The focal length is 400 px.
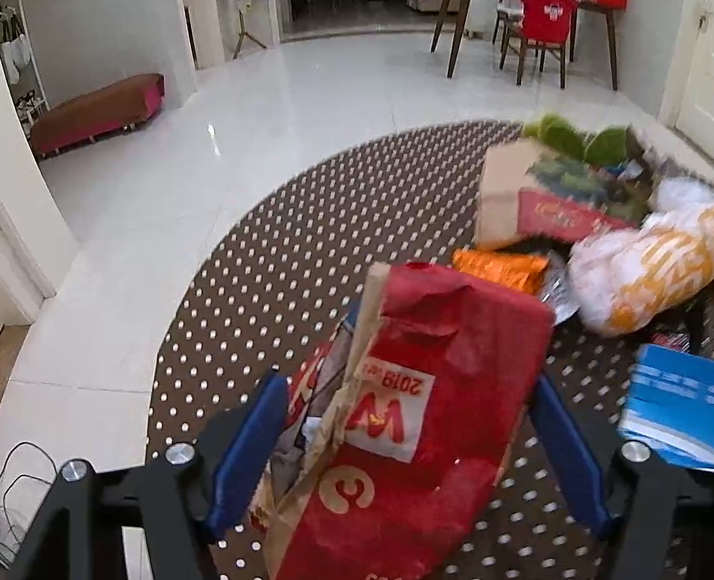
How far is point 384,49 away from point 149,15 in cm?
208.4

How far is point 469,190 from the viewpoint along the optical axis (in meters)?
0.298

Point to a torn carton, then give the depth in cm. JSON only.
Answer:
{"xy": [538, 200], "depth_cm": 22.2}

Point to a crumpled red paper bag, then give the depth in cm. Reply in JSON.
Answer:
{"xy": [415, 439], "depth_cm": 10.2}

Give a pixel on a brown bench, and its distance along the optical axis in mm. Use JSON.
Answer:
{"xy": [99, 110], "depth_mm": 2182}

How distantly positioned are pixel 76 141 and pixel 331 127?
6.753 ft

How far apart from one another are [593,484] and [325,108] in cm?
240.6

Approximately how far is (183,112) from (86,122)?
2.574 feet

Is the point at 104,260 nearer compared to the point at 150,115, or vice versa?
the point at 104,260

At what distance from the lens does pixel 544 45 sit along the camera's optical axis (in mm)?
2144

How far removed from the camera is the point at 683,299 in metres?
0.163

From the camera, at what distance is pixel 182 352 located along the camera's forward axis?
0.722 ft

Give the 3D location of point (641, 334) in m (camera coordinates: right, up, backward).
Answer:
(0.153, -0.026, -0.176)

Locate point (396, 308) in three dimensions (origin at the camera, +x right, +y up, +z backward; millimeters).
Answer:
(11, -5, -106)

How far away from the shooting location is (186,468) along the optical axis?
0.070 meters

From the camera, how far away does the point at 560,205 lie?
21.8 centimetres

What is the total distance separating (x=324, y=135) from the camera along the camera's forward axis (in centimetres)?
191.7

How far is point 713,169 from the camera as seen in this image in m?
1.568

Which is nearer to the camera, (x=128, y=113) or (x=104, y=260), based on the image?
(x=104, y=260)

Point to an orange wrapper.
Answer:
[499,271]

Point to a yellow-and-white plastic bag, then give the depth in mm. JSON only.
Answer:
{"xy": [654, 265], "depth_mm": 155}

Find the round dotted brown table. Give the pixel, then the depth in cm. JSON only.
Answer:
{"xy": [286, 252], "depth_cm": 26.9}
